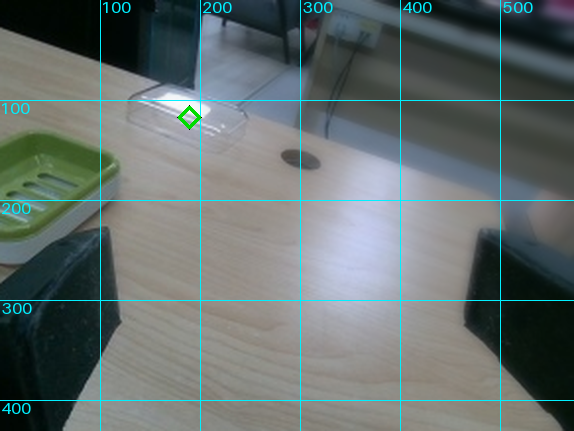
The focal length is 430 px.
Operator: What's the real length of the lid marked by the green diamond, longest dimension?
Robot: Around 13.4 cm.
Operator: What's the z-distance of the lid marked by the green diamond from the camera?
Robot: Around 49.0 cm.
